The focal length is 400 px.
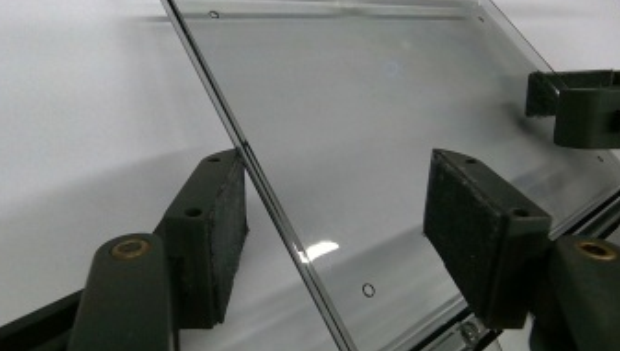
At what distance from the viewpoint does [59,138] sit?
102 millimetres

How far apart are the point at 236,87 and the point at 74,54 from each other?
1.80 inches

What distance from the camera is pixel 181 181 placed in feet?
0.376

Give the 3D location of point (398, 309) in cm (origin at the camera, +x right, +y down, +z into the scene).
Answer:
(2.8, 4.3, 12.7)

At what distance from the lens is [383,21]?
189 millimetres

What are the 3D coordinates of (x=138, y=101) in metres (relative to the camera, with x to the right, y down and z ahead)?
(-0.049, -0.021, 0.116)

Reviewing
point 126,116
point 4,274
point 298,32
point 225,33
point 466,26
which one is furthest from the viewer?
point 466,26

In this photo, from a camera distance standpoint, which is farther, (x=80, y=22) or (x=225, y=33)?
(x=225, y=33)

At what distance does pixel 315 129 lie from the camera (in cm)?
14.3

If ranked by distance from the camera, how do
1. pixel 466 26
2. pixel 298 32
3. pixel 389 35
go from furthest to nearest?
pixel 466 26
pixel 389 35
pixel 298 32

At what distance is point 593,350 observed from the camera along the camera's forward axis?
0.051 m

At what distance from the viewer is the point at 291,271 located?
0.123m

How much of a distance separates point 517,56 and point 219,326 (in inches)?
9.30

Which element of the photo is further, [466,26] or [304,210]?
[466,26]

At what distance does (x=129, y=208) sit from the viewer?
105mm

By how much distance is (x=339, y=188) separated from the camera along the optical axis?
0.455ft

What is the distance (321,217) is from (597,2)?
1.315 feet

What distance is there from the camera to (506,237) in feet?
0.222

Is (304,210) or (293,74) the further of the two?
(293,74)

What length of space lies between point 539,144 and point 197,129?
0.186 m

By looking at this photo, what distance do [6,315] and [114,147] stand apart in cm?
4.6

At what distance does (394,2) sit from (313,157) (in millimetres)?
108

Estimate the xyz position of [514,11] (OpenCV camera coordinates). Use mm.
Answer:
(138, -111, 269)
